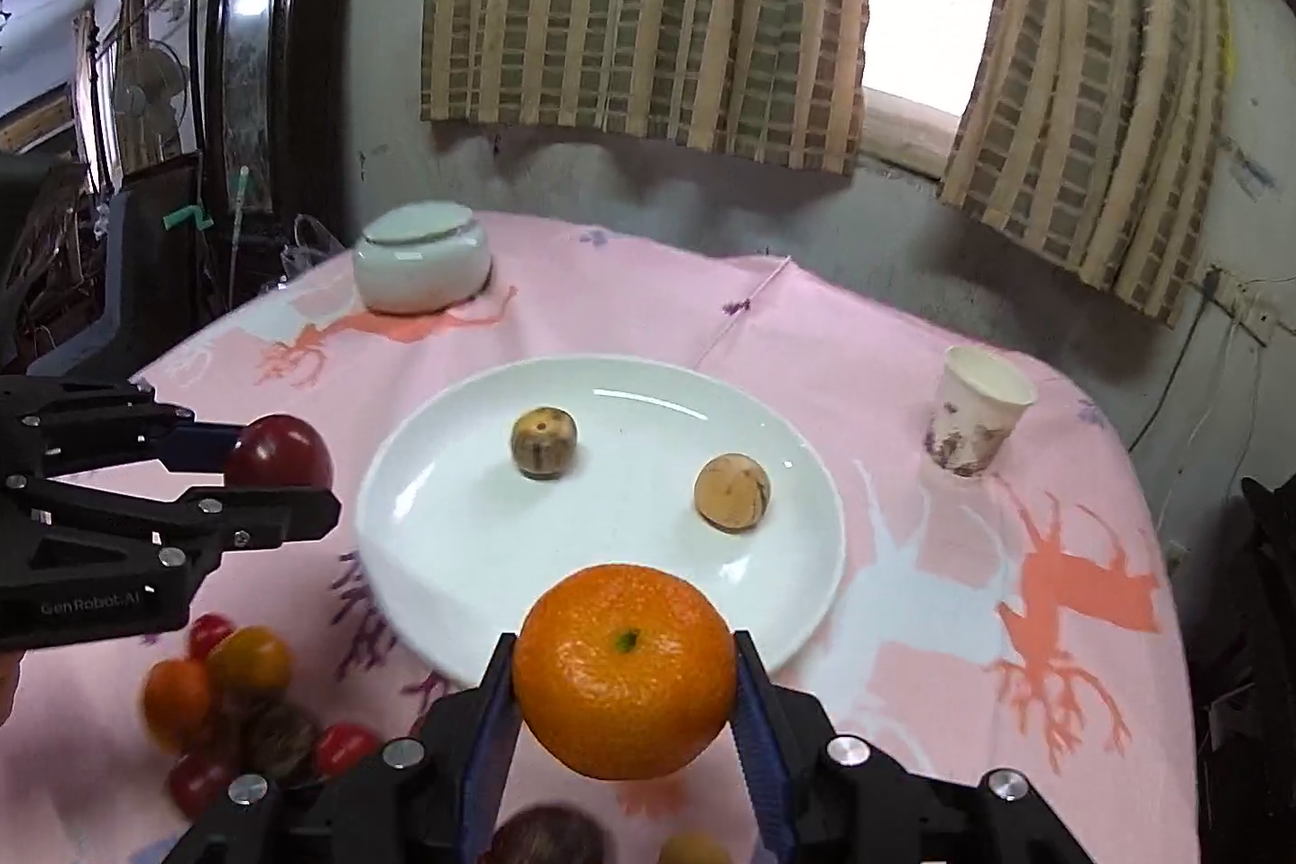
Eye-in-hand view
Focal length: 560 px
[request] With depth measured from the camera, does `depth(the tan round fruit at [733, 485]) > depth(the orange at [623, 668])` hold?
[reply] yes
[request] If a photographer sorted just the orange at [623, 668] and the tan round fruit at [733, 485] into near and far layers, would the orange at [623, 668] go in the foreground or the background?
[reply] the foreground
